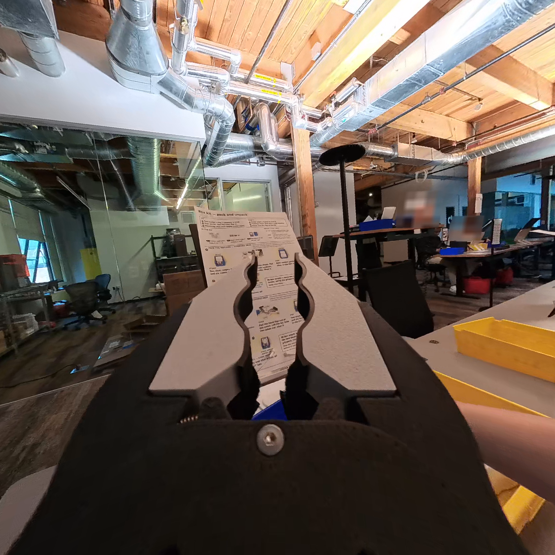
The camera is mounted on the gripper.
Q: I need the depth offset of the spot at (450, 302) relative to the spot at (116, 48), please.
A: The front-to-back separation from the spot at (116, 48) back to the spot at (450, 302) is 1.85 m.
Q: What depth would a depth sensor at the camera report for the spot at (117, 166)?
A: The camera's distance to the spot at (117, 166) comes out to 4.15 m.
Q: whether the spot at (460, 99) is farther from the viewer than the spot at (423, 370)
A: Yes.
